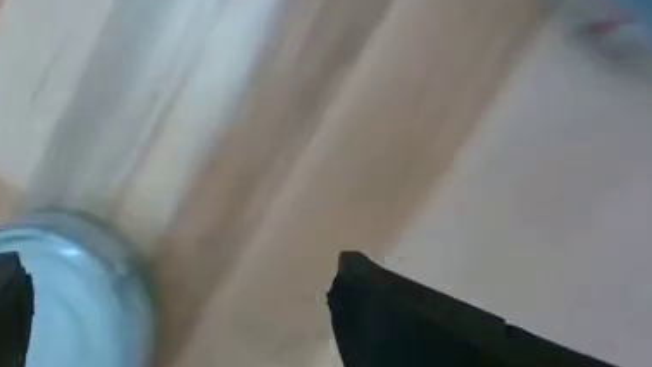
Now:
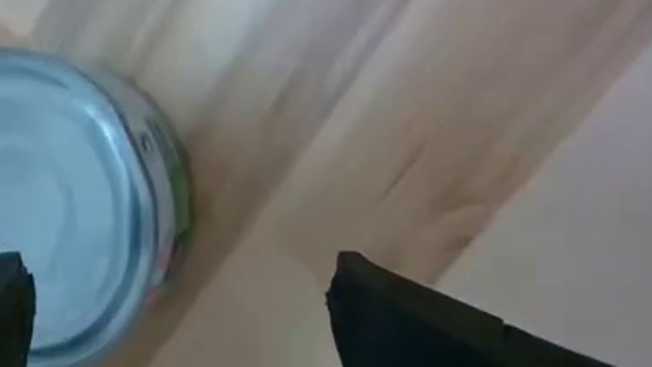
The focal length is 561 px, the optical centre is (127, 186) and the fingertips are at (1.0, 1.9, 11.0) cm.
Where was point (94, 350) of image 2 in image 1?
out of view
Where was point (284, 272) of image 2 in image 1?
[232, 350]
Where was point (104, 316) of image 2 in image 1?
out of view
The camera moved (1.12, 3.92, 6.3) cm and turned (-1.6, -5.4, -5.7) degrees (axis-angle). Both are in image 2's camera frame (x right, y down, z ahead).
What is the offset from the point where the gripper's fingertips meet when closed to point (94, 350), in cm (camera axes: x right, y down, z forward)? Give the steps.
In image 1: out of view, so can't triangulate
Depth by eye ≈ 14.8 cm
Right of the camera = (x - centre x) * depth / focal length = (94 - 127) * 14.8 / 561 = -0.9 cm
Down from the camera = (y - centre y) * depth / focal length = (350 - 186) * 14.8 / 561 = 4.3 cm
From the fingertips = (right, down, depth) - fingertips = (-0.9, 4.3, 14.8) - (1.0, 1.9, 11.0) = (-1.9, 2.4, 3.8) cm
If I closed now, would that point be between the fingertips? no
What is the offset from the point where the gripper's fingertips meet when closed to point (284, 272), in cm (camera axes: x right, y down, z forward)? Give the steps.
In image 1: (232, 350)
Lens distortion: small
Corrected for the turn = (232, 350) rotated by (1.6, 5.4, 5.7) degrees = (270, 349)
Parallax in y = 349 - 272 = 77 px
Pixels from centre = 349 - 186 = 163 px
Depth = (focal length * move down - pixels from centre * move ahead) / parallax = (561 * 3.92 - 163 * 6.3) / 77 = (2199.12 - 1026.9) / 77 = 1172.22 / 77 = 15.2 cm
Right of the camera = (x - centre x) * depth / focal length = (284 - 127) * 15.2 / 561 = 4.3 cm
Down from the camera = (y - centre y) * depth / focal length = (272 - 186) * 15.2 / 561 = 2.3 cm
From the fingertips = (right, down, depth) - fingertips = (4.3, 2.3, 15.2) - (1.0, 1.9, 11.0) = (3.3, 0.4, 4.2) cm
If I closed now, would that point be between the fingertips? no
